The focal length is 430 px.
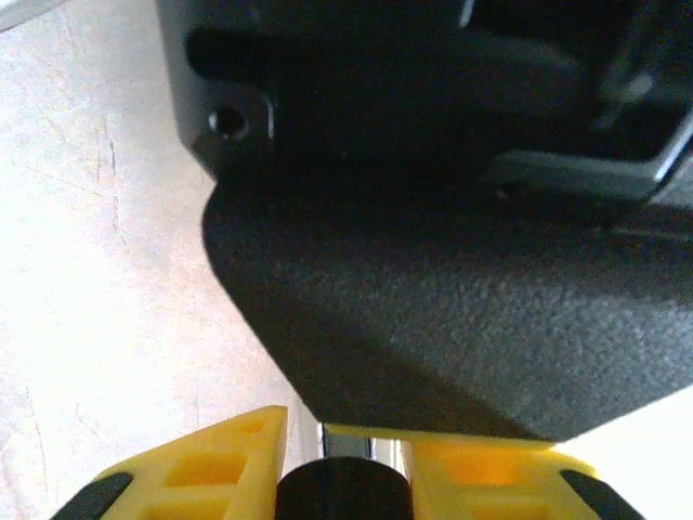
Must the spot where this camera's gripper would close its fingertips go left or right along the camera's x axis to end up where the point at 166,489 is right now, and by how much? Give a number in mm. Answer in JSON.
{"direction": "left", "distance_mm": 25}

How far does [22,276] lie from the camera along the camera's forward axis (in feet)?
0.449

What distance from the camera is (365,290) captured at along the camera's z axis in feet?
0.131

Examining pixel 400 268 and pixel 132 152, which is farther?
pixel 132 152

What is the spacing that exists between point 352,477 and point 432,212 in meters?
0.057

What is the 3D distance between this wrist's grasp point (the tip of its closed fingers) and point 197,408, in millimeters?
80

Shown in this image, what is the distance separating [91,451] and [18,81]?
125 mm

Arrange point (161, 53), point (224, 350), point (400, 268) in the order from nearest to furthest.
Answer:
point (400, 268) → point (161, 53) → point (224, 350)

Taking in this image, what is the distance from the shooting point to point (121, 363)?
0.146 meters

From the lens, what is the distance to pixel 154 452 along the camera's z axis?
0.222 ft

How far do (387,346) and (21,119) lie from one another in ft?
0.459

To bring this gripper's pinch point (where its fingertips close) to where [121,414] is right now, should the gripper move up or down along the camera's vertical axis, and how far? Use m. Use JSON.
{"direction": "down", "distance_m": 0.019}

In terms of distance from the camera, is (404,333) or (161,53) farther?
(161,53)

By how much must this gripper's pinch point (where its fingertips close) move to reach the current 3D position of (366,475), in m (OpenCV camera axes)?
(0.004, 0.004, -0.015)

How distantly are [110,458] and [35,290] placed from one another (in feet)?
0.217

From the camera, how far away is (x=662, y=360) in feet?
0.146

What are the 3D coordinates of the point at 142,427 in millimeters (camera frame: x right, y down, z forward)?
(-71, 60, 151)

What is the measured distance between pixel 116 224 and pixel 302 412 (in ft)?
0.296

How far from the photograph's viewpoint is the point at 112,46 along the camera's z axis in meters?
0.124

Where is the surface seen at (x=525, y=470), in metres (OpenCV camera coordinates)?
(0.027, 0.031, 0.062)

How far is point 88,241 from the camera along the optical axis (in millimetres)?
136

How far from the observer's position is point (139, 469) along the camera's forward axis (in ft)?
0.205

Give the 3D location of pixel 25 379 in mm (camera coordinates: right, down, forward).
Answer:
(-108, 41, 144)

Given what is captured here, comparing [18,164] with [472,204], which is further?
[18,164]

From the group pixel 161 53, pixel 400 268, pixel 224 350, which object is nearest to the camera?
pixel 400 268

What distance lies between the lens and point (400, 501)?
0.075 m
